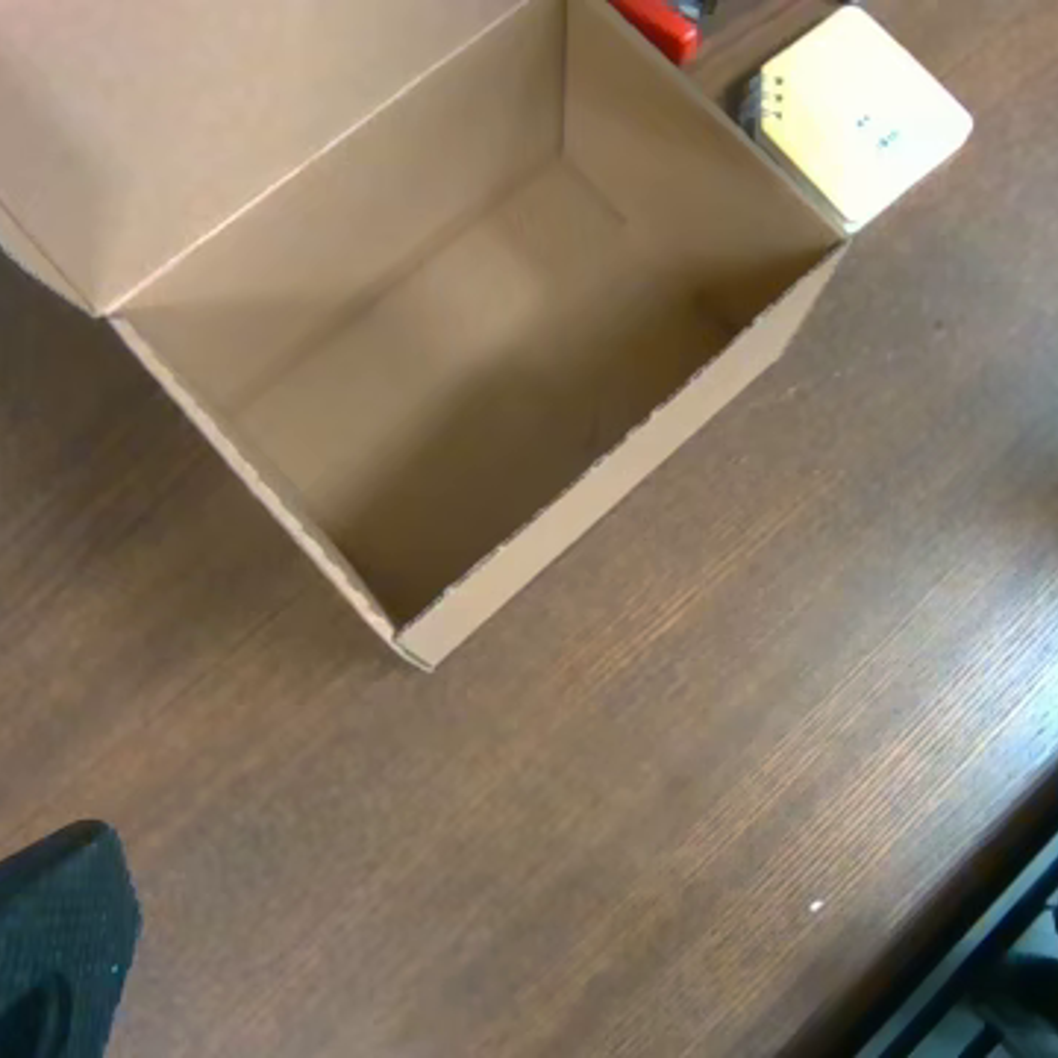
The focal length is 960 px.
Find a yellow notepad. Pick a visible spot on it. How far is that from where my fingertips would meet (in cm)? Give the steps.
Where the fingertips would meet: pixel (601, 869), depth ≈ 9.5 cm
Yellow notepad: pixel (865, 121), depth ≈ 41.5 cm
Ahead = object depth - fingertip depth = 41.5 - 9.5 = 32.0 cm
Right of the fingertips ≈ 11.2 cm
Down from the fingertips ≈ -21.3 cm
Distance = √(ahead² + right² + down²) = √(32.0² + 11.2² + (-21.3)²) = 40.0 cm
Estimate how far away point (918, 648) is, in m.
0.382
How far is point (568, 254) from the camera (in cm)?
40.6
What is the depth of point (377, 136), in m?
0.312
